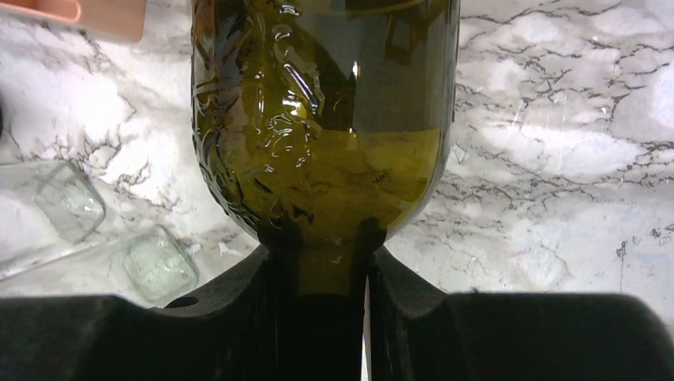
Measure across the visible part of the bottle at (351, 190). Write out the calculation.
True span: about 6.5 cm
Edge pixels: (211, 190), (431, 190)
Apparent span = 431 - 211 = 220 px
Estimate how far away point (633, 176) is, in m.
0.174
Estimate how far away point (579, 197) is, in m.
0.181
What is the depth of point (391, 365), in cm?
6.8
